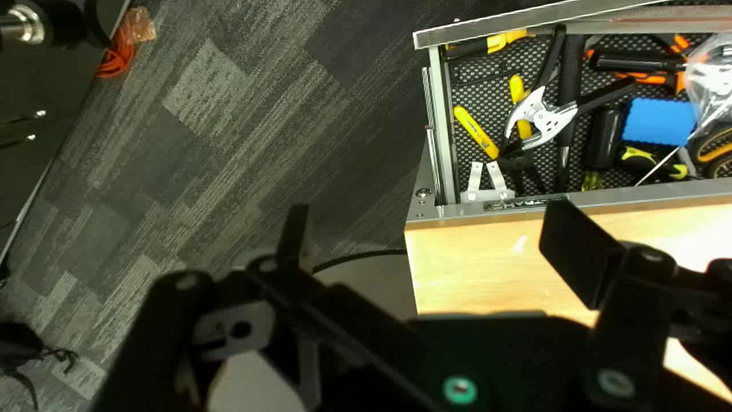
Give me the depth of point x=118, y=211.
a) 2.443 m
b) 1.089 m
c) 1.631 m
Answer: c
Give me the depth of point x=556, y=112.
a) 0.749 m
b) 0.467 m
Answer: b
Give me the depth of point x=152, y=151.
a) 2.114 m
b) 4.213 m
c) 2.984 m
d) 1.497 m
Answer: d
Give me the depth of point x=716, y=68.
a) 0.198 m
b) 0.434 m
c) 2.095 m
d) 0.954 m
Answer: b
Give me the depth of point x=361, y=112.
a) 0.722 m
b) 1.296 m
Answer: b
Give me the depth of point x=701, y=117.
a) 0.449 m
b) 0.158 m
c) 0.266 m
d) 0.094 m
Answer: a
